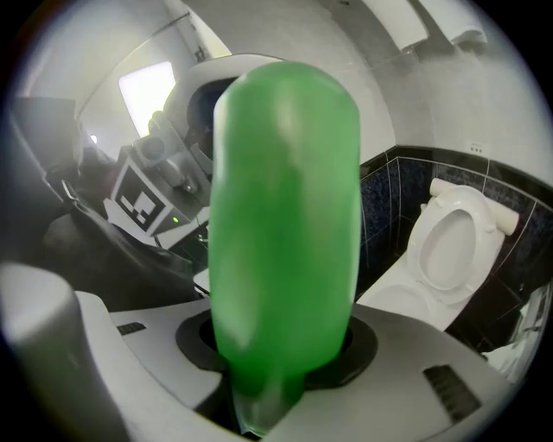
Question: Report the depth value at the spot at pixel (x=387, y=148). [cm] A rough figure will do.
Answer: I'd estimate 48 cm.

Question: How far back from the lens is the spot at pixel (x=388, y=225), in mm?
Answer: That's 721 mm.

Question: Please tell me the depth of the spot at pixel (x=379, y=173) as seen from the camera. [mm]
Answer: Roughly 535 mm from the viewpoint.

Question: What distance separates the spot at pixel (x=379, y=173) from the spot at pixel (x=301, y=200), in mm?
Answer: It comes to 743 mm.

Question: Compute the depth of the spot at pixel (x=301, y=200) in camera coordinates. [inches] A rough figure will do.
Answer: Its depth is about 2 in.

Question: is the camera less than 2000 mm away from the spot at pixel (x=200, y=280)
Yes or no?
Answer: yes

